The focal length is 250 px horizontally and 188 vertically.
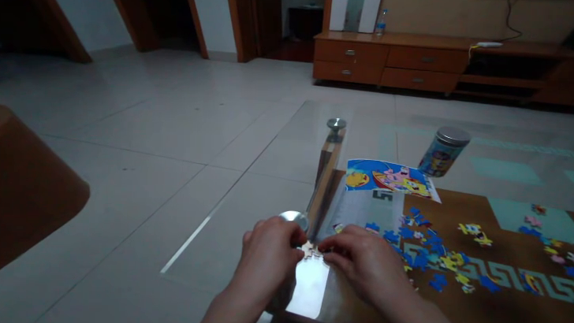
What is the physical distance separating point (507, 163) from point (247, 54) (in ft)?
7.647

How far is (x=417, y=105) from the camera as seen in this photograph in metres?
1.495

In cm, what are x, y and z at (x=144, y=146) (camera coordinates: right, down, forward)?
(-61.9, -9.8, 115.4)

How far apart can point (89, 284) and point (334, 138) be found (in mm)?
789

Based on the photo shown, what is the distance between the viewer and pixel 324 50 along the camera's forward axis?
4.735 feet

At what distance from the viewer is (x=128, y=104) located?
1.503m

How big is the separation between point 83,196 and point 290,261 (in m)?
0.970

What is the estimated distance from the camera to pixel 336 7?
1458 mm

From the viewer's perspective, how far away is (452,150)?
0.401 m

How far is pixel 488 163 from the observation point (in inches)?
19.05

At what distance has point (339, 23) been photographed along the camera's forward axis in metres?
1.532

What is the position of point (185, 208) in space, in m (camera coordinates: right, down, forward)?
(-0.337, 0.200, 0.937)

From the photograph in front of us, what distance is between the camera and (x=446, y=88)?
59.87 inches

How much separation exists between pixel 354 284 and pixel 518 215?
1.055ft

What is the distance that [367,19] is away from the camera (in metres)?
1.427

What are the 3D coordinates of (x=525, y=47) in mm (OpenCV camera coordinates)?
(1483, -917, 1231)
